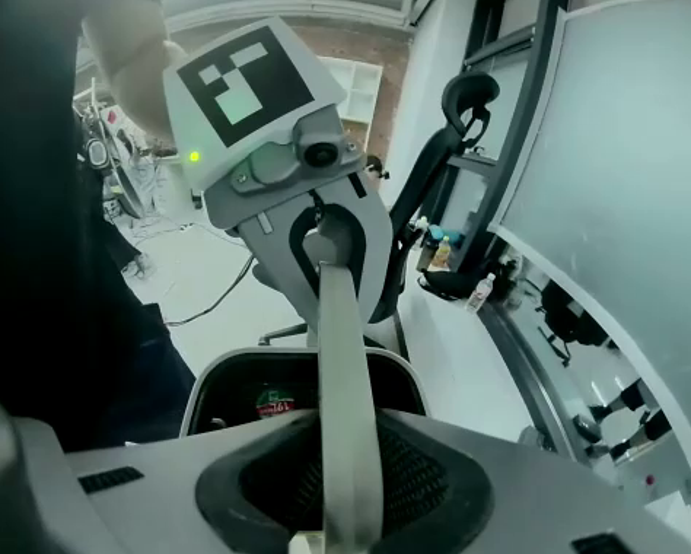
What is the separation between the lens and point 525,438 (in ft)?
1.522

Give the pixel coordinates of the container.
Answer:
(261, 395)

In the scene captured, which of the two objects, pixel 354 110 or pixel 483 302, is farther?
pixel 354 110

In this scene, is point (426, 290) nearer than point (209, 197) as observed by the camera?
No

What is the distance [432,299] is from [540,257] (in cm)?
53.7

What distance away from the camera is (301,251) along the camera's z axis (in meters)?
0.144

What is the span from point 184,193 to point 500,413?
12.120ft

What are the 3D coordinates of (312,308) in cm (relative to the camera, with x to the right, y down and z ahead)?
(-2.2, 2.1, 14.3)

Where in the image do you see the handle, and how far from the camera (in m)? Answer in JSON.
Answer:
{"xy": [341, 407], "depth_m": 0.087}

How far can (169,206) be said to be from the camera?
98.57 inches

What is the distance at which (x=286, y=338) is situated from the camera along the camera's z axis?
46.37 inches

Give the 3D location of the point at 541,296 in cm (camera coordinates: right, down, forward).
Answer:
(136.2, 10.6, 123.0)

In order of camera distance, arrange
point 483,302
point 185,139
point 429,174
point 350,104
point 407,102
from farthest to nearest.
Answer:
point 350,104 > point 407,102 > point 483,302 > point 429,174 > point 185,139

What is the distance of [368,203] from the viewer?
0.469 ft

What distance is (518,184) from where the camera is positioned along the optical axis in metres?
0.929

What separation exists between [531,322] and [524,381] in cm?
48.3

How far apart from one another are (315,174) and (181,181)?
340.4 centimetres

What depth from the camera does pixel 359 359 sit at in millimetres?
102

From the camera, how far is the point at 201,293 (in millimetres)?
1364
